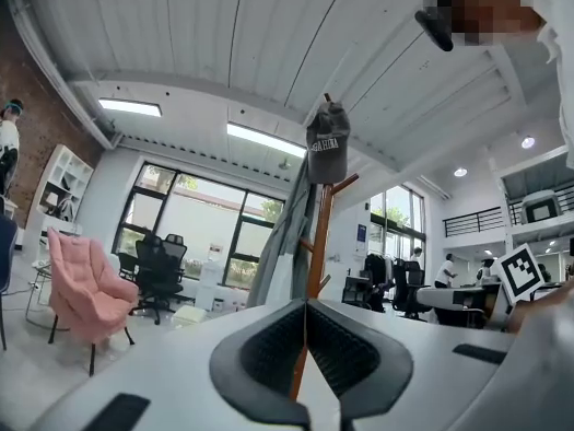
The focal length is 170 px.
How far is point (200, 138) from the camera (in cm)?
263.4
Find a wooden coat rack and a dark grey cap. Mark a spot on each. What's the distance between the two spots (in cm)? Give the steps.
Wooden coat rack: at (315, 246), depth ≈ 42.8 cm
Dark grey cap: at (329, 149), depth ≈ 44.1 cm
Offset across the image ≈ 27.0 cm
Depth offset = 44.1 − 42.8 = 1.3 cm
Straight-line distance = √(offset across the image² + depth offset²) = √(27.0² + 1.3²) = 27.0 cm
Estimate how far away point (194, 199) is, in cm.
327.0
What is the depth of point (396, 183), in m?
2.68
